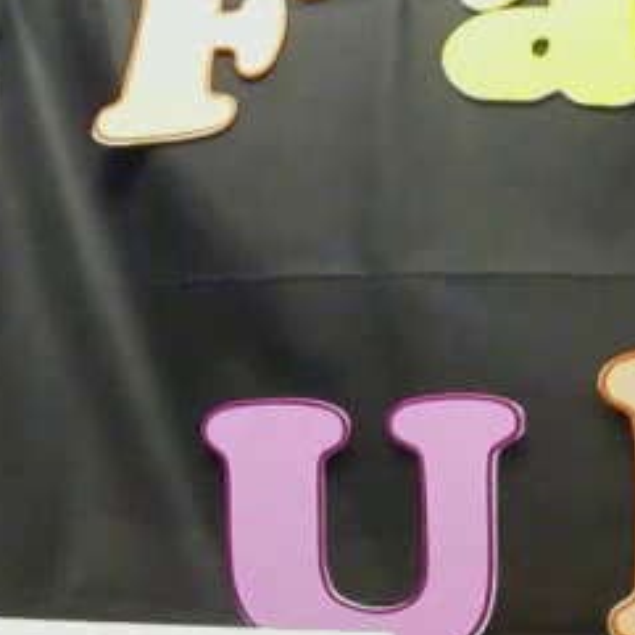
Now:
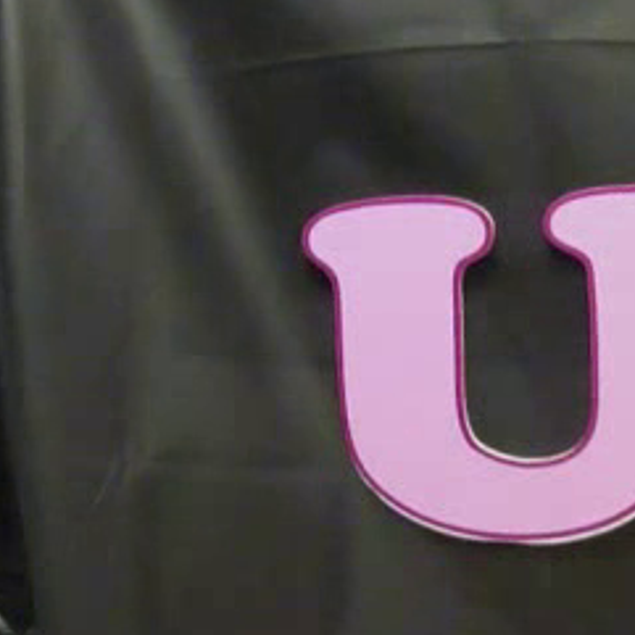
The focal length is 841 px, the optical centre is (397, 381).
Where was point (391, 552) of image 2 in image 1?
out of view
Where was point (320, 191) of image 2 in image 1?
[216, 391]
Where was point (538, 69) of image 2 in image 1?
[388, 297]
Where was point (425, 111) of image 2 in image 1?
[299, 330]
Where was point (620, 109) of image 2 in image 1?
[451, 329]
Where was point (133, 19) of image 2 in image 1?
[76, 230]
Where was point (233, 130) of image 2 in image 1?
[150, 336]
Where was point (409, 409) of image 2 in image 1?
[281, 567]
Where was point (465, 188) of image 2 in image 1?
[328, 393]
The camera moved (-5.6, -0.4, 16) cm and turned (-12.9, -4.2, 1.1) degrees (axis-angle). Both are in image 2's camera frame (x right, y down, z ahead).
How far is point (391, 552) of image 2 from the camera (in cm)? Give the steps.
Match in image 1: out of view, so can't triangulate
Estimated depth ~ 59.1 cm
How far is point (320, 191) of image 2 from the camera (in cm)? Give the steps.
Match in image 1: (216, 391)
Lens distortion: too large to triangulate
Estimated depth ~ 60.6 cm
